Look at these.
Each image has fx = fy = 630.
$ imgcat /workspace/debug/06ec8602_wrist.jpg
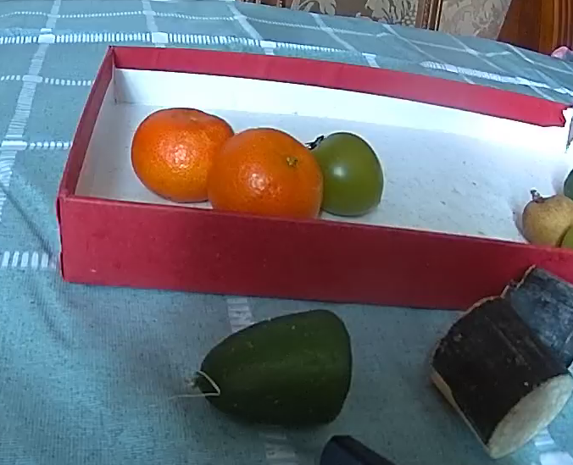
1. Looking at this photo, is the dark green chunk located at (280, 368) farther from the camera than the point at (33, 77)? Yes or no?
No.
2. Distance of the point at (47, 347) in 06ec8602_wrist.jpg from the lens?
17.4 centimetres.
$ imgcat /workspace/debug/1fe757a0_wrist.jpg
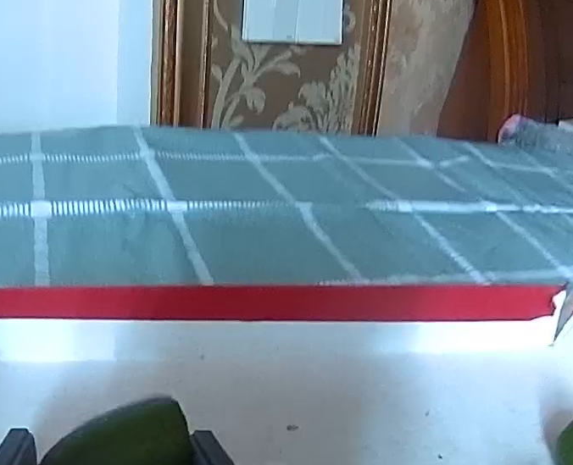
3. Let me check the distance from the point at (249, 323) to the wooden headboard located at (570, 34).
124.8 centimetres.
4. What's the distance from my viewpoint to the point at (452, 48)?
115.8 centimetres.
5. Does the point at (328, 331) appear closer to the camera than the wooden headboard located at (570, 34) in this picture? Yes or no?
Yes.
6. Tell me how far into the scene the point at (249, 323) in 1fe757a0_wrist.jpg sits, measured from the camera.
27.0 centimetres.
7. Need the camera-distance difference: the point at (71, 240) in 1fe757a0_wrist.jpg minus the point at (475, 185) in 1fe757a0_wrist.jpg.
-20.5 centimetres.
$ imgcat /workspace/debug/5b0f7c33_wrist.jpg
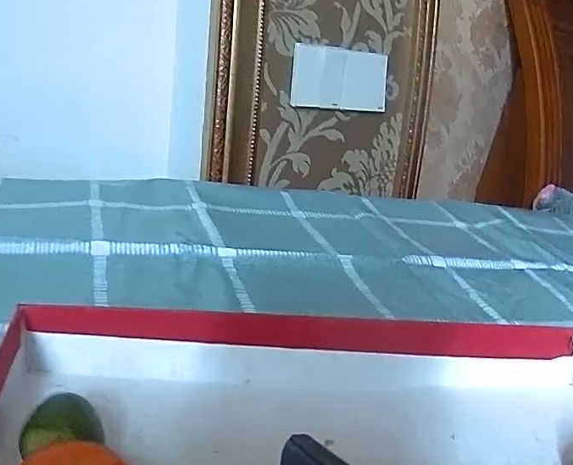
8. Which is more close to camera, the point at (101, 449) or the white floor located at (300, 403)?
The point at (101, 449).
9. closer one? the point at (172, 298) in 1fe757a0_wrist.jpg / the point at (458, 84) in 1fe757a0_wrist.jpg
The point at (172, 298) in 1fe757a0_wrist.jpg.
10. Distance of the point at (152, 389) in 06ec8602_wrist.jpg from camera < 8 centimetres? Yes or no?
No.
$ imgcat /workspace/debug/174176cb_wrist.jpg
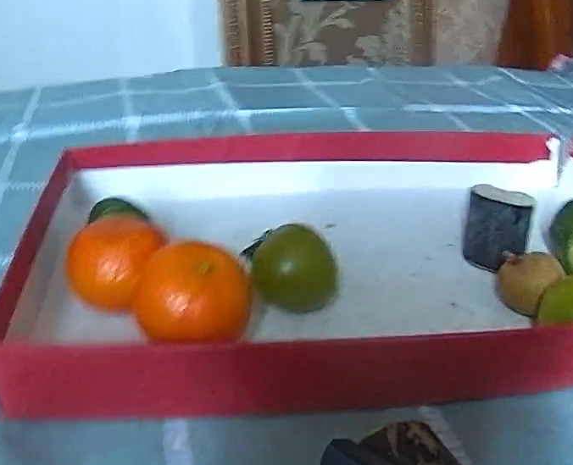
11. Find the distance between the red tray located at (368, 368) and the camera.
19.4 centimetres.
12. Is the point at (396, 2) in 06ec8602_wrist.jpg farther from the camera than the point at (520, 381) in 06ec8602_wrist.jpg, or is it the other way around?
The point at (396, 2) in 06ec8602_wrist.jpg.
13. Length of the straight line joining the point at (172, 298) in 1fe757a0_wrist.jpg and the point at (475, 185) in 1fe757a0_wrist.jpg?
38.2 centimetres.
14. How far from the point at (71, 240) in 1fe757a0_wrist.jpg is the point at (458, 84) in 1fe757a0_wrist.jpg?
95.4 centimetres.
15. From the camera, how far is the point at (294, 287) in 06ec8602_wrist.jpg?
21.2 centimetres.
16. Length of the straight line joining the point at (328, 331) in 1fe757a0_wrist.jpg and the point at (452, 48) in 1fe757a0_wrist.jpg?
101.0 centimetres.
